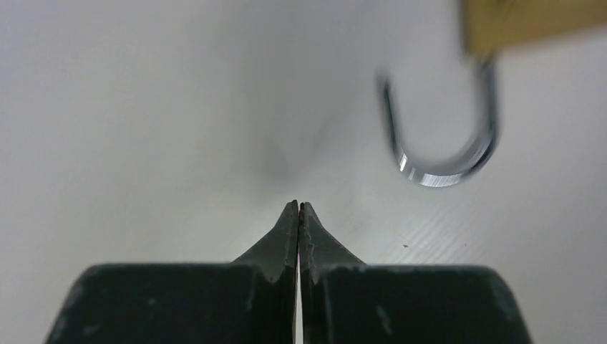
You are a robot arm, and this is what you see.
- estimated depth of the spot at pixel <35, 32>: 16 cm
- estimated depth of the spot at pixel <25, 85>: 16 cm
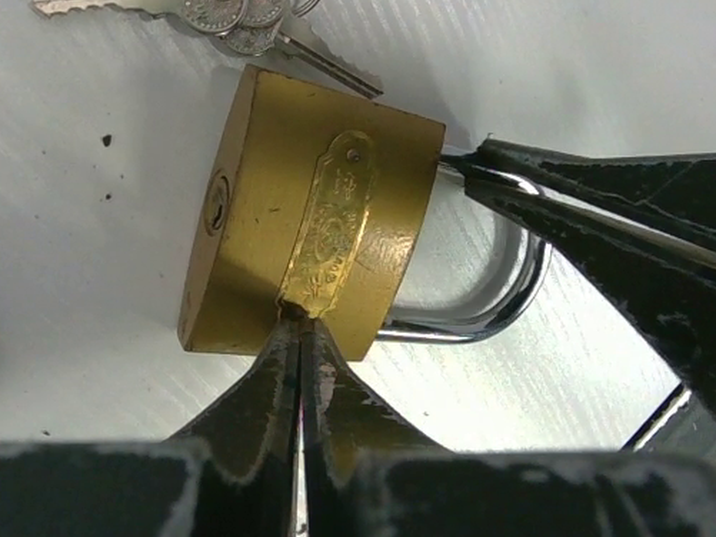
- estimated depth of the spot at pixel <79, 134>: 13 cm
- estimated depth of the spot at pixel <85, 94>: 12 cm
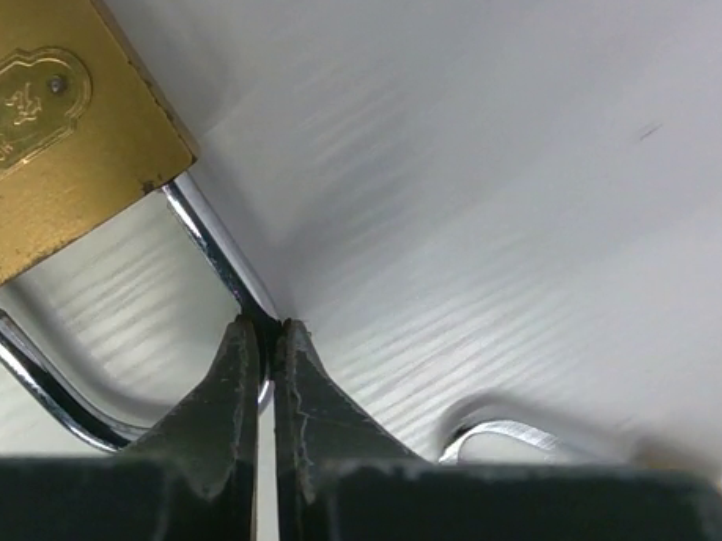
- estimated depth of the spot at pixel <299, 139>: 13 cm
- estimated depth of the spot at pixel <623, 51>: 14 cm
